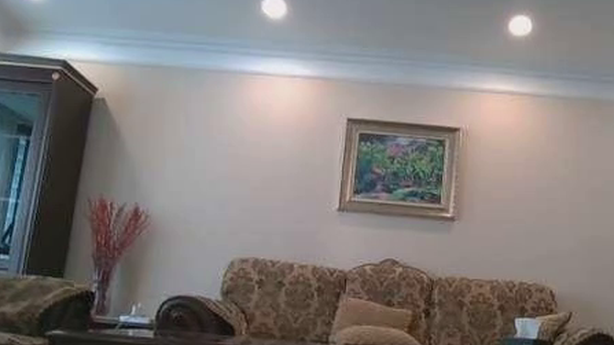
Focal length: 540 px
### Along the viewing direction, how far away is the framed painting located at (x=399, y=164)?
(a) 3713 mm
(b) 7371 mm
a

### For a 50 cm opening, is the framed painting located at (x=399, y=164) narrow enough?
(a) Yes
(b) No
b

